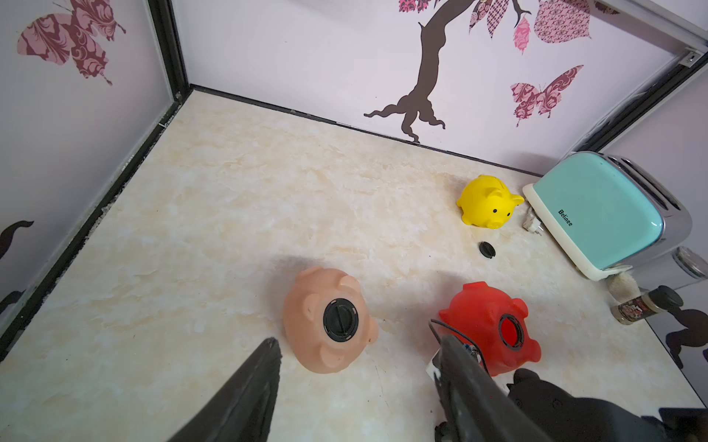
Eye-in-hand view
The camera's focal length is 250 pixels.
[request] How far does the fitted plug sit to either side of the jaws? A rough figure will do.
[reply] 0.02 metres left, more or less.
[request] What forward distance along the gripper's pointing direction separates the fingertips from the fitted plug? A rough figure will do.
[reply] Something like 0.14 metres.
